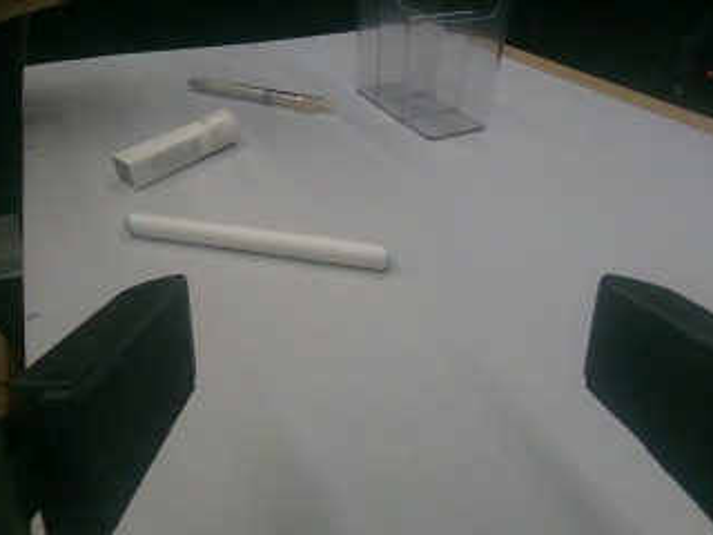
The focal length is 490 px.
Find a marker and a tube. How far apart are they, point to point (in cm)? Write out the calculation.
Marker: pixel (257, 241), depth ≈ 25.4 cm
Tube: pixel (174, 146), depth ≈ 31.9 cm
Gap across the image ≈ 9.3 cm
Depth gap = 31.9 - 25.4 = 6.5 cm
Straight-line distance = √(gap across the image² + depth gap²) = √(9.3² + 6.5²) = 11.3 cm
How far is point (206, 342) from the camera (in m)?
0.210
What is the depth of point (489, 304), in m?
0.234
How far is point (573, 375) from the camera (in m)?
0.200
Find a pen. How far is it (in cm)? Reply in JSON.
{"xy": [259, 92], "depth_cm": 42.9}
